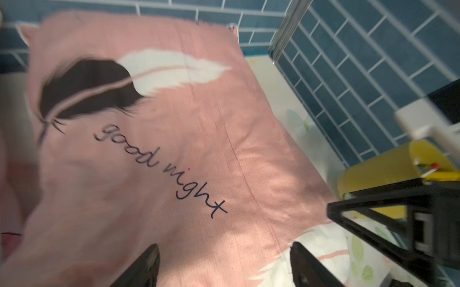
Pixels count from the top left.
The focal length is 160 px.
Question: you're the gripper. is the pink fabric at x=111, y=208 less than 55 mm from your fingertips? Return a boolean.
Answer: false

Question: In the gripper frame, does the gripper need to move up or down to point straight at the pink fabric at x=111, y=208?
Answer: down

